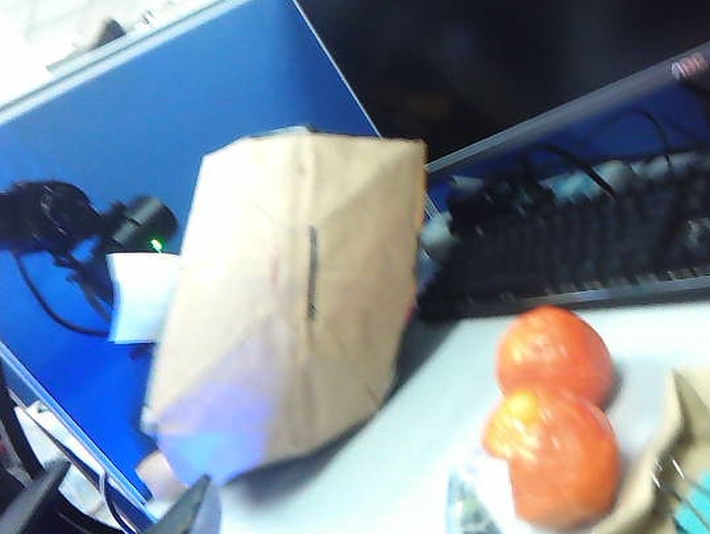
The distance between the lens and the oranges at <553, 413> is 0.324 m.
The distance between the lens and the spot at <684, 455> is 0.322 m.
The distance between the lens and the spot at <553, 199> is 0.654 m.
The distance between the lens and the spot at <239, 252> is 0.494 m.
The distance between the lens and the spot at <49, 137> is 0.706 m.
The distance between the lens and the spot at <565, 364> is 0.375 m.
